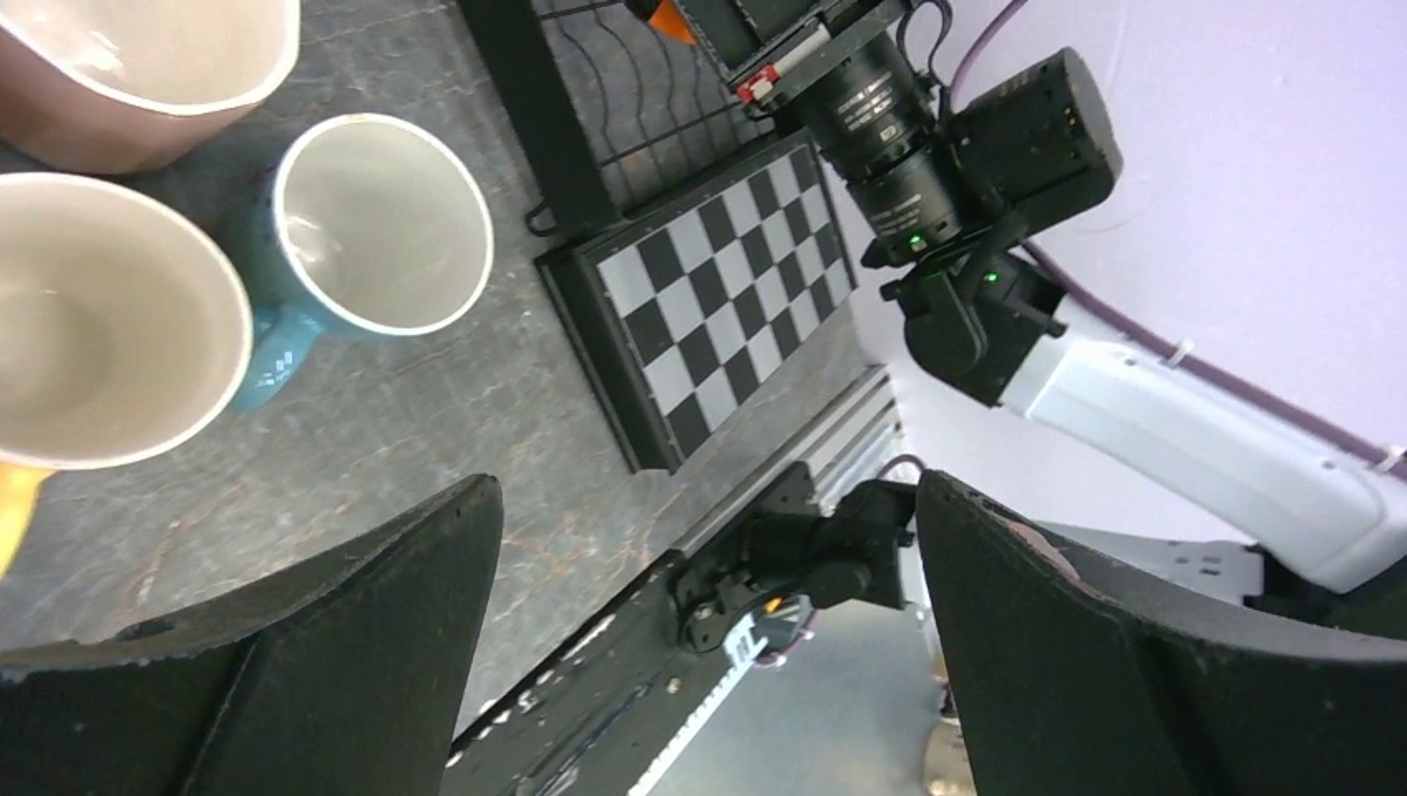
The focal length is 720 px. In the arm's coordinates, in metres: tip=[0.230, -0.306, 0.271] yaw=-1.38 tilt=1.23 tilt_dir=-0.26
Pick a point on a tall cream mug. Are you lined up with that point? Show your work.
Tall cream mug: pixel (125, 305)
Going straight down, the gripper lands at: (245, 496)
Gap right in the picture ≈ -0.056 m
Gap up in the picture ≈ 0.067 m
Picture right, in the arm's axes = (cos(yaw), sin(yaw)) = (cos(-1.38), sin(-1.38)) = (0.190, -0.982)
Picture up, in the arm's axes = (-sin(yaw), cos(yaw)) = (0.982, 0.190)
Move = gap right * picture right + gap up * picture up = -0.056 * (0.190, -0.982) + 0.067 * (0.982, 0.190) = (0.055, 0.068) m
Target = tip + move = (0.230, -0.306) + (0.055, 0.068) = (0.285, -0.238) m
Length of the move = sqrt(0.055^2 + 0.068^2) = 0.087 m
Lined up (within 0.02 m)? 0.087 >= 0.02, so no
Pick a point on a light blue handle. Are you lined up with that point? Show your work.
Light blue handle: pixel (286, 327)
Going straight down, the gripper lands at: (245, 496)
Gap right in the picture ≈ -0.020 m (measured in the arm's xy plane; from this camera angle, the point appears right of the landing spot)
Gap up in the picture ≈ 0.059 m
Picture right, in the arm's axes = (cos(yaw), sin(yaw)) = (cos(-1.38), sin(-1.38)) = (0.190, -0.982)
Picture up, in the arm's axes = (-sin(yaw), cos(yaw)) = (0.982, 0.190)
Move = gap right * picture right + gap up * picture up = -0.020 * (0.190, -0.982) + 0.059 * (0.982, 0.190) = (0.054, 0.031) m
Target = tip + move = (0.230, -0.306) + (0.054, 0.031) = (0.284, -0.275) m
Length of the move = sqrt(0.054^2 + 0.031^2) = 0.062 m
Lined up (within 0.02 m)? 0.062 >= 0.02, so no
